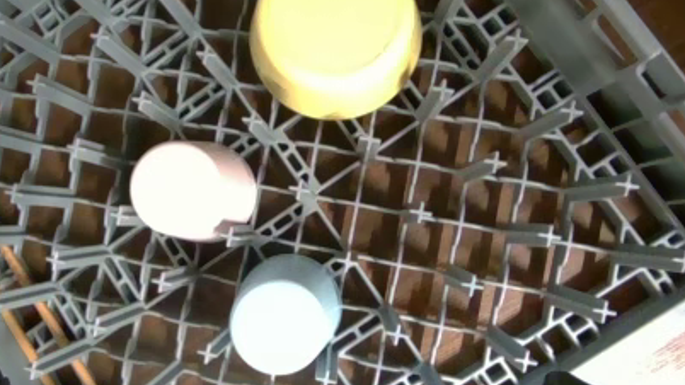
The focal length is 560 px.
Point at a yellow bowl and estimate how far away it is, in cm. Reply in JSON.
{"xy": [336, 24], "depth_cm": 34.6}
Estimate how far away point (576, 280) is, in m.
0.406
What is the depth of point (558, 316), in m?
0.402
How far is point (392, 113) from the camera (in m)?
0.424
